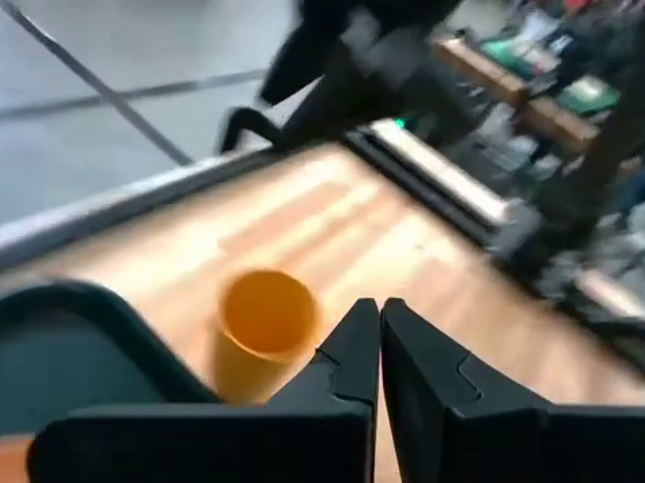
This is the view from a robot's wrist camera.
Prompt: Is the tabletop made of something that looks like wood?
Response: Yes, it has a light wood look.

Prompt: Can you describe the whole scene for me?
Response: A black gripper reaches in from the bottom over a light wooden table, where an orange cup stands beside a dark, rounded-edged container. Black equipment with a small green light sits at the far edge of the table. Beyond it are a grey floor with dark lines and a blurry jumble of items at the upper right.

Prompt: I'd like the distance from the camera to the cup @ column 265, row 329. Give it in cm.
Response: 36.0

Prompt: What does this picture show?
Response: A blurry close view of a wooden tabletop with an orange cup and a dark tray-like object on it, seen past a dark gripper.

Prompt: Is the spot at pixel column 344, row 302 out past 24 cm from the camera?
Response: Yes.

Prompt: Need to know how much deeper the spot at pixel column 18, row 242 is than the spot at pixel column 409, row 400. Give it in cm.
Response: 31.5

